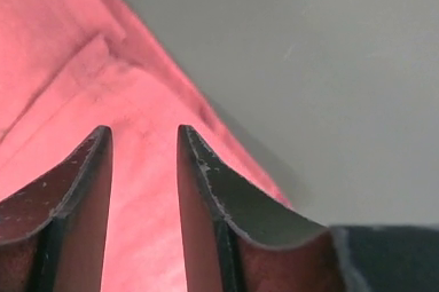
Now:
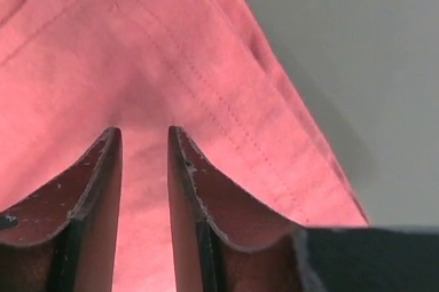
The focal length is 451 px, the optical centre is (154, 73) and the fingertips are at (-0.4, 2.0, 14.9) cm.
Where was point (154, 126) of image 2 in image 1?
[138, 179]
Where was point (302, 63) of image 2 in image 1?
[239, 121]
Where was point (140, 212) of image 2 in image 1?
[136, 250]
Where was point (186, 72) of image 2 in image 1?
[155, 139]
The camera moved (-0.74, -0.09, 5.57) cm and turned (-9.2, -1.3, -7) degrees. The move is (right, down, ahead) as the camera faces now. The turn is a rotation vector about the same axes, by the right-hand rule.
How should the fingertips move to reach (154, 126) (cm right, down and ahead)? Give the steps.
In image 1: (138, 179)
Lens distortion: too large to triangulate
Estimated depth ≈ 15.6 cm
Right of the camera = (x - centre x) × depth / focal length = (154 - 154) × 15.6 / 451 = 0.0 cm
Down from the camera = (y - centre y) × depth / focal length = (126 - 73) × 15.6 / 451 = 1.8 cm
Offset = (right, down, depth) - fingertips = (0.0, 1.8, 15.6) - (-0.4, 2.0, 14.9) = (0.4, -0.2, 0.7) cm
Between the fingers? maybe
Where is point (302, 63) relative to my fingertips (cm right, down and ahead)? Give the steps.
In image 1: (239, 121)
Lens distortion: small
With the camera's turn undone = (239, 121) rotated by (9.2, 1.3, 7) degrees = (247, 59)
Parallax in x = 247 - 302 = -55 px
Pixels from centre = 247 - 154 = 93 px
Depth = (focal length × move right - pixels from centre × move ahead) / parallax = (451 × (-0.74) - 93 × 5.57) / (-55) = (-333.74 - 518.01) / (-55) = -851.75 / (-55) = 15.5 cm
Right of the camera = (x - centre x) × depth / focal length = (302 - 154) × 15.5 / 451 = 5.1 cm
Down from the camera = (y - centre y) × depth / focal length = (63 - 73) × 15.5 / 451 = -0.3 cm
Offset = (right, down, depth) - fingertips = (5.1, -0.3, 15.5) - (-0.4, 2.0, 14.9) = (5.5, -2.3, 0.6) cm
Between the fingers? no
